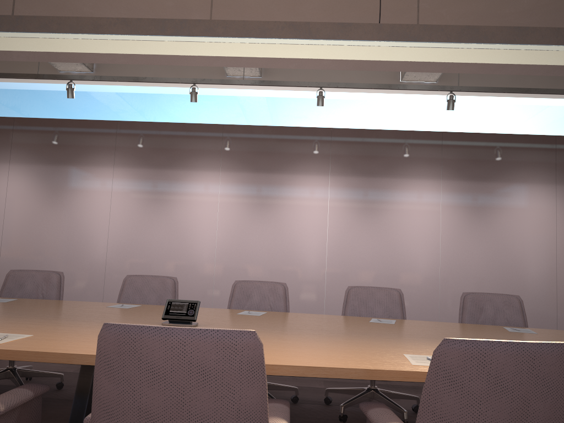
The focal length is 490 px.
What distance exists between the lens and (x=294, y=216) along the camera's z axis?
6.86 metres

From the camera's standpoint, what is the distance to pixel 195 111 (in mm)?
7423

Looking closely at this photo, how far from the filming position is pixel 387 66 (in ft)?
15.9

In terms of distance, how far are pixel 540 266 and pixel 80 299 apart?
20.9 ft

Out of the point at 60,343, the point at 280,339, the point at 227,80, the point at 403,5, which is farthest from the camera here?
the point at 227,80

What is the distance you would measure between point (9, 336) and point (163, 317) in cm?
80

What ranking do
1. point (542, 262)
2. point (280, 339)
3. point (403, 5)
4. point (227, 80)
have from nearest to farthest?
point (280, 339) < point (403, 5) < point (227, 80) < point (542, 262)

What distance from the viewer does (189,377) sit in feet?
4.48

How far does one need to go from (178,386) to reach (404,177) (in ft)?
19.4

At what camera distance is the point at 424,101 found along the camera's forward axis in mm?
7265

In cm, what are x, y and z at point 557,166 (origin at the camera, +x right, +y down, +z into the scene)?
(380, -62, 675)

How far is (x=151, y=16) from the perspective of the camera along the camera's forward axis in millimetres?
4038

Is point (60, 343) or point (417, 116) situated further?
point (417, 116)

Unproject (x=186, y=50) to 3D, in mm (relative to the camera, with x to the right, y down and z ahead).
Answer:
(-583, -988, 2997)

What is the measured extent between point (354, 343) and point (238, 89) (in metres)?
5.68

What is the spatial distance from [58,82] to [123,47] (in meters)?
5.26

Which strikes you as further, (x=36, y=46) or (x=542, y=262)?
(x=542, y=262)

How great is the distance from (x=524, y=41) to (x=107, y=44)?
2.45 metres

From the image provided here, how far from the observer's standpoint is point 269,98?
739cm

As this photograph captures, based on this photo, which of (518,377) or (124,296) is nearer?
(518,377)

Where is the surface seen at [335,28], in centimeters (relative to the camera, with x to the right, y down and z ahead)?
(31, -106, 284)

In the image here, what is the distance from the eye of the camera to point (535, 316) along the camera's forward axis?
259 inches

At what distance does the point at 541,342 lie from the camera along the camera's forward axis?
4.61 ft
